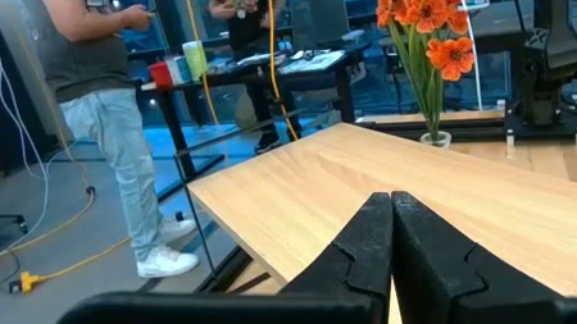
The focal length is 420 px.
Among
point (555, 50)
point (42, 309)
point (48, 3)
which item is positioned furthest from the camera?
point (42, 309)

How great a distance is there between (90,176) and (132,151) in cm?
217.6

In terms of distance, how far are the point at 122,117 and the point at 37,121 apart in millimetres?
2912

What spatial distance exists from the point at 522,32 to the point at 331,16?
2354 millimetres

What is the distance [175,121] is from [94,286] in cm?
127.1

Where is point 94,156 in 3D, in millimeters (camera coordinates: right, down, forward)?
(-1791, -56, 4118)

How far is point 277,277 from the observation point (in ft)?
0.88

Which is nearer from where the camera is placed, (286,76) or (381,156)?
(381,156)

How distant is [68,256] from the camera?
8.025 feet

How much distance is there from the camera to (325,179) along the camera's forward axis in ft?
1.21

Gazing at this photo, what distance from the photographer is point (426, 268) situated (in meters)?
0.07

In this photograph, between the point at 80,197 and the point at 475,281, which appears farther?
the point at 80,197

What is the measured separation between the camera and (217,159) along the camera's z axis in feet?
11.00

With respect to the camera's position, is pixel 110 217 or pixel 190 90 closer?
pixel 190 90

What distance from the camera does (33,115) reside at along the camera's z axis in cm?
403.2

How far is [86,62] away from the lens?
1.54m

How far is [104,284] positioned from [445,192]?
6.985 feet

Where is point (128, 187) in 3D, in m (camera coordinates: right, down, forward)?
(-0.647, 0.102, 1.806)

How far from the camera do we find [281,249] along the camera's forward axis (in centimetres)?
28.8

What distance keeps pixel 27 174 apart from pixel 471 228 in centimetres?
445.0

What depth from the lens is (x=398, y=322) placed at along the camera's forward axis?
19.9 cm

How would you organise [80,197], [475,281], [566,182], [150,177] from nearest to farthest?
[475,281] → [566,182] → [150,177] → [80,197]

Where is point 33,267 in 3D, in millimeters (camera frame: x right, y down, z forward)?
(-1349, 559, 2429)
